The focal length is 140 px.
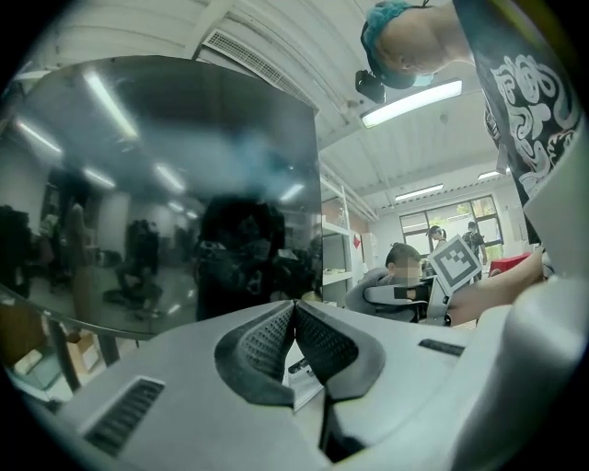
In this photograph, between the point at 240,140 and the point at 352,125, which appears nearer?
the point at 240,140

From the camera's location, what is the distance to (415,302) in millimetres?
157

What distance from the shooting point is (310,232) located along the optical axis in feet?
1.185

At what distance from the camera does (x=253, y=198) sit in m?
0.283

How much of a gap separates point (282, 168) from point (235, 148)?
125 millimetres

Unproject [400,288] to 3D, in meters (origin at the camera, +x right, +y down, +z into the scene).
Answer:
(0.164, 0.085, 0.175)

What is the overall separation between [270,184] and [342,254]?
1348 mm

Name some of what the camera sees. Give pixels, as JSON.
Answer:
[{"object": "TV screen", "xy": [155, 192]}]

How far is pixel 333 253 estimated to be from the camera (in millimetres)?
1544

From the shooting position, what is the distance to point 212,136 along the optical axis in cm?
24.1

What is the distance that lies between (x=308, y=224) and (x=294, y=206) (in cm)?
6.1

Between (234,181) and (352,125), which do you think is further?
(352,125)

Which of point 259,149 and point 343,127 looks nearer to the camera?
point 259,149

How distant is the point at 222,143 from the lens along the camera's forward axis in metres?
0.252

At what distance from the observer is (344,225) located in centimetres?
144.8

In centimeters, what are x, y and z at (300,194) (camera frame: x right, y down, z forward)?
(1.7, -10.2, 35.8)

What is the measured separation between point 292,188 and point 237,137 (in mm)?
180

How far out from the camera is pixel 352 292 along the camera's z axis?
24.7cm
